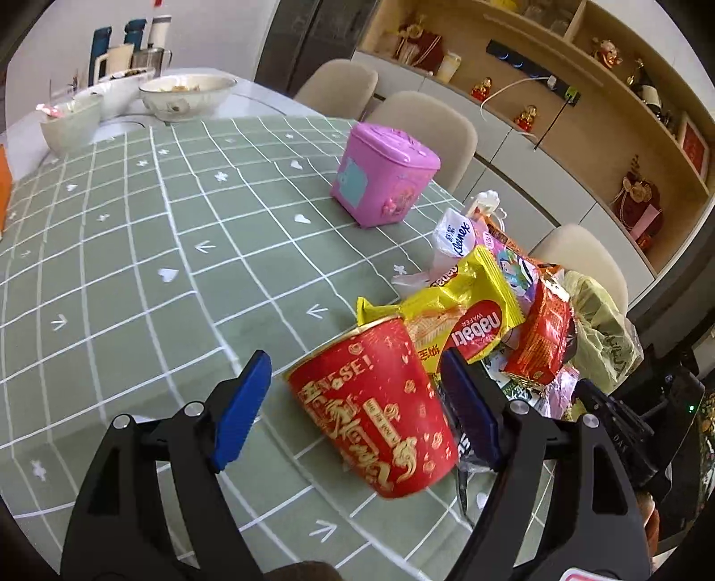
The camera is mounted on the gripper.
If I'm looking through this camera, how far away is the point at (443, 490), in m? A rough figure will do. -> 0.14
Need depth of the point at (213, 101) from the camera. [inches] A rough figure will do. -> 13
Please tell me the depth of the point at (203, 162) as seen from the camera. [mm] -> 261
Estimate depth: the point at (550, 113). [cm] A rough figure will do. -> 80
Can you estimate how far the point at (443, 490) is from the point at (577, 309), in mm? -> 389
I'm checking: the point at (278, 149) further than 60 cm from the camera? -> Nope.
